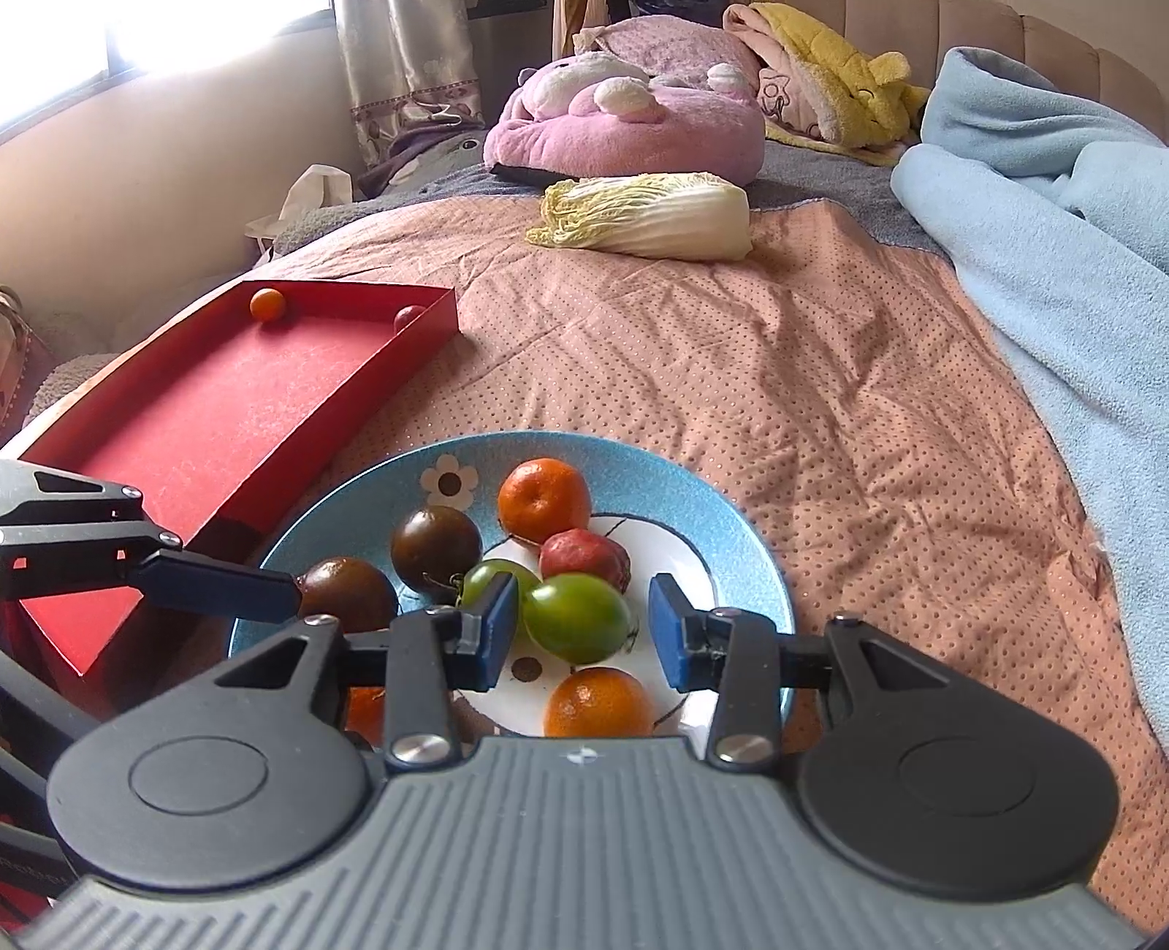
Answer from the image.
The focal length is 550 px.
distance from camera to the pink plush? Around 54.3 cm.
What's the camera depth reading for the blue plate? It's 22.8 cm away.
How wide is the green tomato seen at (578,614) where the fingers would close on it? 2.8 cm or so.
